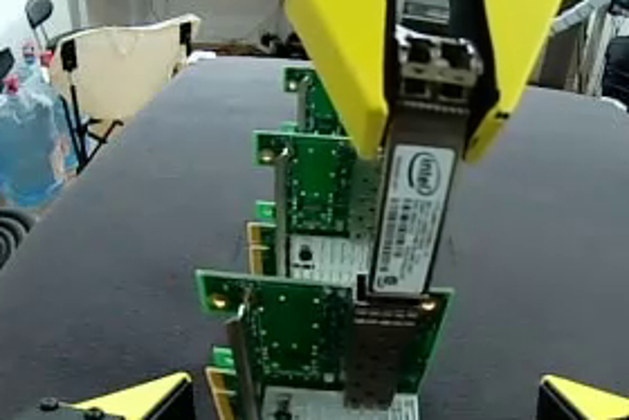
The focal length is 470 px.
Question: Measured side to side, is the white label at (x=418, y=187) larger than 0.027 metres? Reply YES or NO.
Answer: NO

